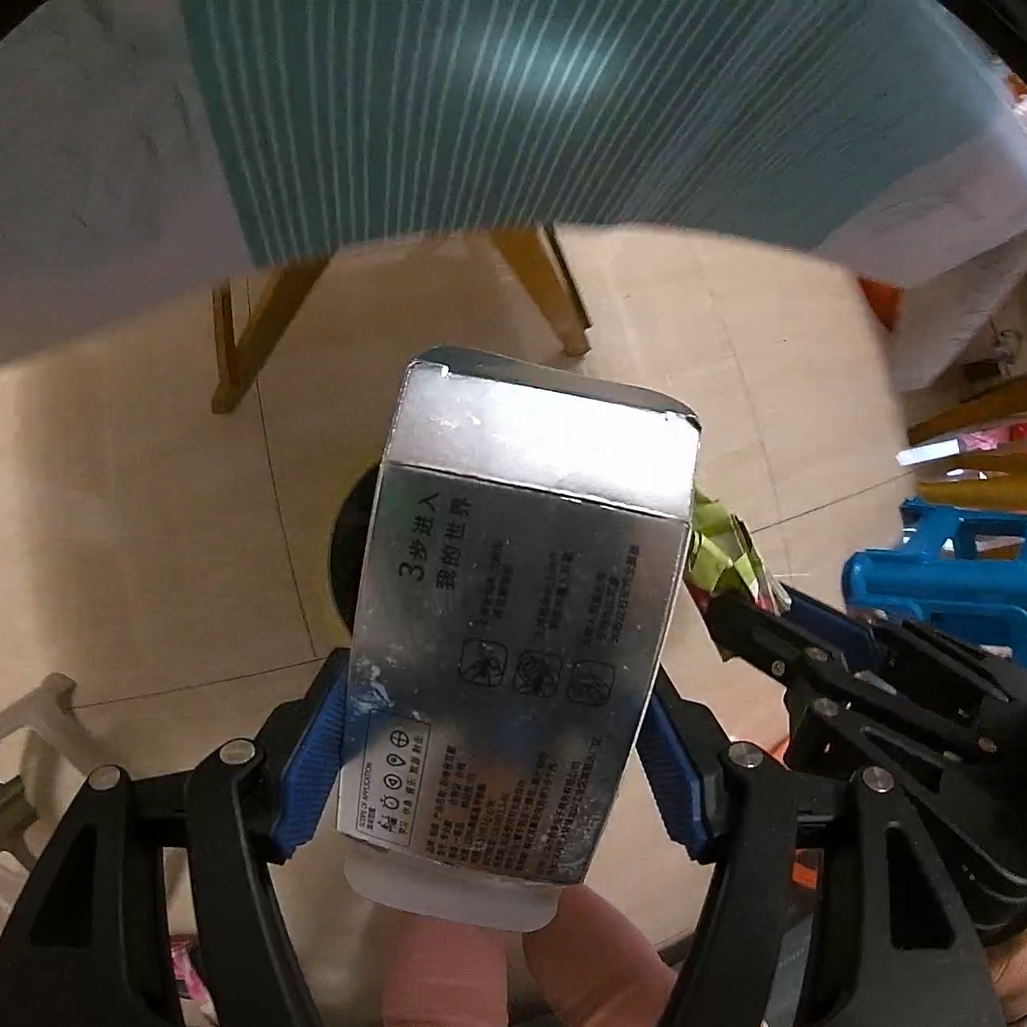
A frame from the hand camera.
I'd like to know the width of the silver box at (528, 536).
about 5.5 cm
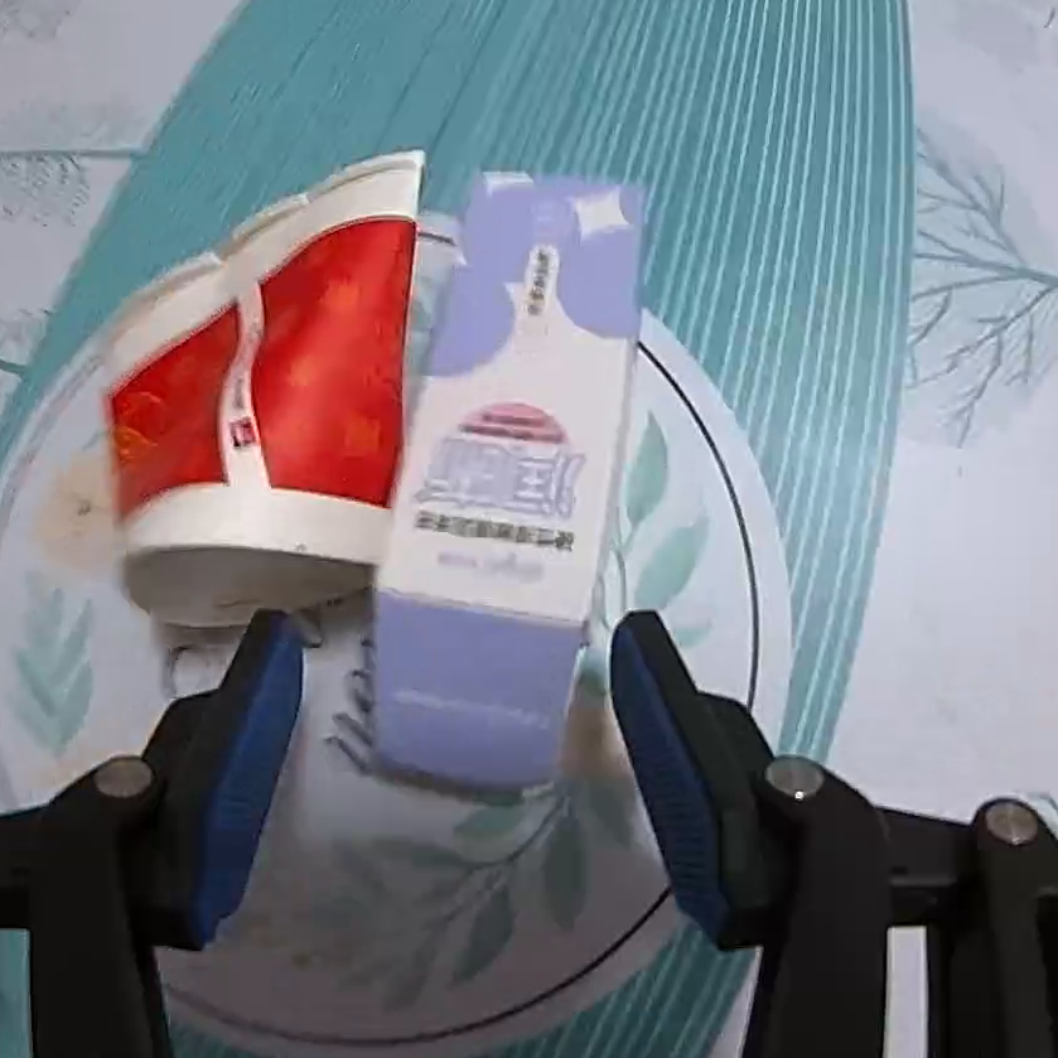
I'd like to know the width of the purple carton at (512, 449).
about 3.2 cm
